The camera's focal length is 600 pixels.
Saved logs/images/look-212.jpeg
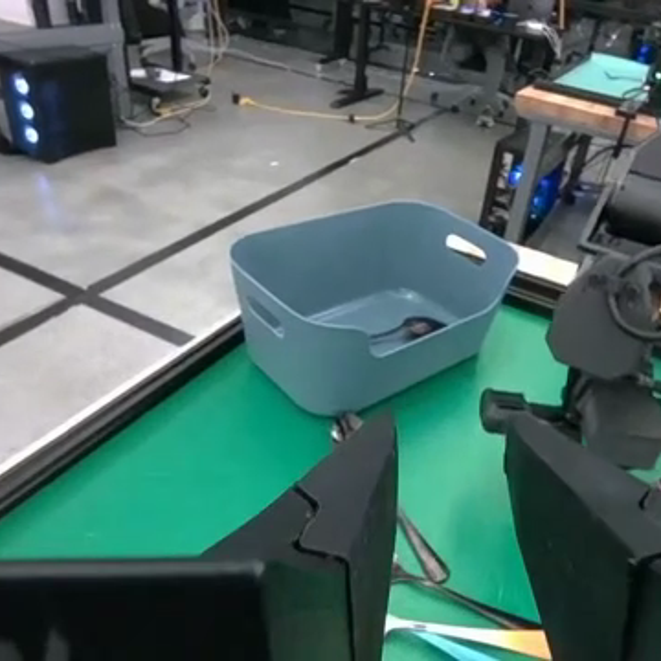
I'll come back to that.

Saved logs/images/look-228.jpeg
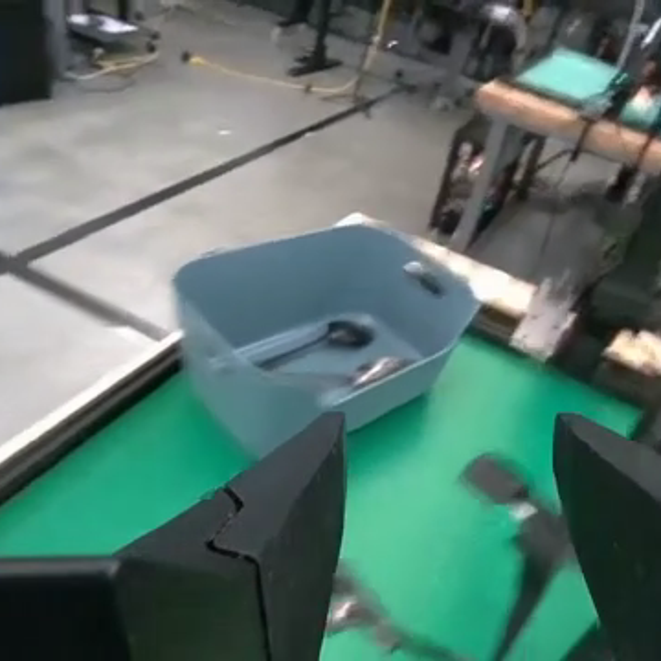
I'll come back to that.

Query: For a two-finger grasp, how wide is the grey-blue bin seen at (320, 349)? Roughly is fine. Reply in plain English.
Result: 29 cm
